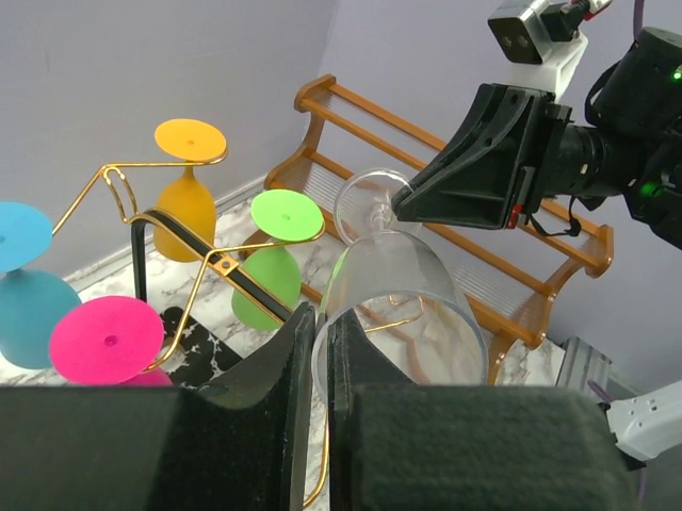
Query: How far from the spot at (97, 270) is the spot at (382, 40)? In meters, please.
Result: about 0.653 meters
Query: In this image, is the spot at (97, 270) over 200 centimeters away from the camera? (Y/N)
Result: N
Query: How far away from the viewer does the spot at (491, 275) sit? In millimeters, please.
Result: about 725 millimeters
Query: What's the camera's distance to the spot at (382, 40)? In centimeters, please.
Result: about 79.1 centimeters
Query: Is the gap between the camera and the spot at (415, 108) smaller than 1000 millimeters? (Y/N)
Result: Y
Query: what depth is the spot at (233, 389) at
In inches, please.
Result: about 2.9 inches
